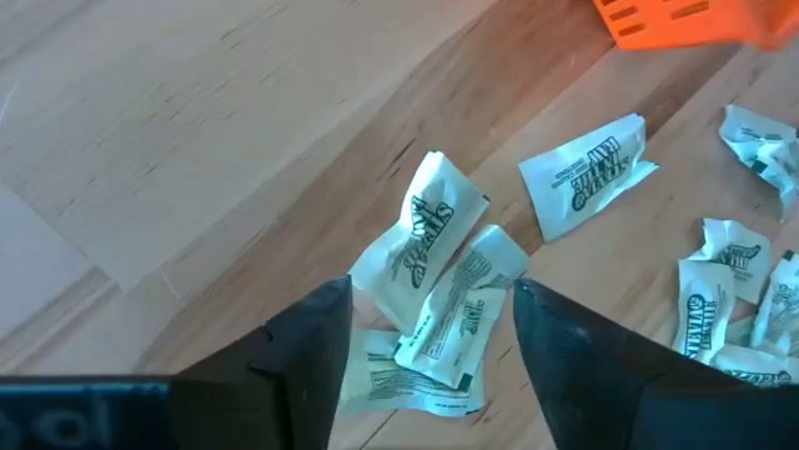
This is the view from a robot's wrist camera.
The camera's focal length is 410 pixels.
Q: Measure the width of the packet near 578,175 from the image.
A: 1.3 in
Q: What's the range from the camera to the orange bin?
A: 5.8 in
